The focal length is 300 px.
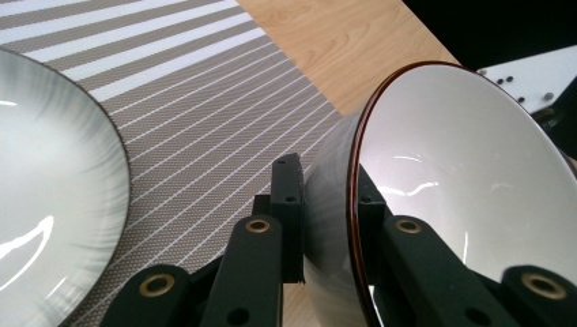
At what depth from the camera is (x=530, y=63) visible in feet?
0.777

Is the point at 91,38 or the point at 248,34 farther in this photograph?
the point at 248,34

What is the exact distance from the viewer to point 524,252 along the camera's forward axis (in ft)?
0.499

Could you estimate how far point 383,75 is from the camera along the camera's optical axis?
0.394 metres

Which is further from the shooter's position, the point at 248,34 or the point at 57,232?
the point at 248,34

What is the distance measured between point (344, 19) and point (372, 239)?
0.404 m

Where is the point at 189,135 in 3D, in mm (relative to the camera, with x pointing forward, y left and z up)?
(235, 79, 22)

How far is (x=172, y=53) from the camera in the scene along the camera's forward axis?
261 mm

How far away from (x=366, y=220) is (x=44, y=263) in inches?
7.10

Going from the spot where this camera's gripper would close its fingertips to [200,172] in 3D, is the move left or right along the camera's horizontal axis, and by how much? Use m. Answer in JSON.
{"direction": "left", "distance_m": 0.077}

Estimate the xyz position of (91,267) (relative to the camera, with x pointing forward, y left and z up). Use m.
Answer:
(0.158, 0.106, -0.056)

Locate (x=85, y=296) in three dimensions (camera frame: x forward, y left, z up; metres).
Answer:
(0.150, 0.105, -0.068)

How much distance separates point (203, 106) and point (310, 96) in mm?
118

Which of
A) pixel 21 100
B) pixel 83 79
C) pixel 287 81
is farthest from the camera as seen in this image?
pixel 287 81

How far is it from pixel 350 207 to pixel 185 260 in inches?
6.16

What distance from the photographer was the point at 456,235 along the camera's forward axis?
0.170 metres

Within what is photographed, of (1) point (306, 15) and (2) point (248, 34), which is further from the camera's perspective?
(1) point (306, 15)

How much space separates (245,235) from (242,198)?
165 millimetres

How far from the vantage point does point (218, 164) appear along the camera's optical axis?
23.6 centimetres

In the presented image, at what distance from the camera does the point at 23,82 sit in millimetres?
180

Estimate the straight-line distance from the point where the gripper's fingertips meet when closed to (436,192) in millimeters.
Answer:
97

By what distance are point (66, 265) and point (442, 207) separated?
21.6 centimetres

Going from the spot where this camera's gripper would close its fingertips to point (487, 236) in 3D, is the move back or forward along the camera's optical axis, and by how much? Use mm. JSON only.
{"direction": "forward", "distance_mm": 50}

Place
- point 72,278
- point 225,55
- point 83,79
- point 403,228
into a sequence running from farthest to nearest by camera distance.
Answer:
point 225,55 → point 83,79 → point 72,278 → point 403,228

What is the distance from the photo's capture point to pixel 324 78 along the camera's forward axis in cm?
33.8

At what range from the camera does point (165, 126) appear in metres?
0.230

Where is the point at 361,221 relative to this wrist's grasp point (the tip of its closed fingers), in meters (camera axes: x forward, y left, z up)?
(-0.036, -0.010, -0.008)
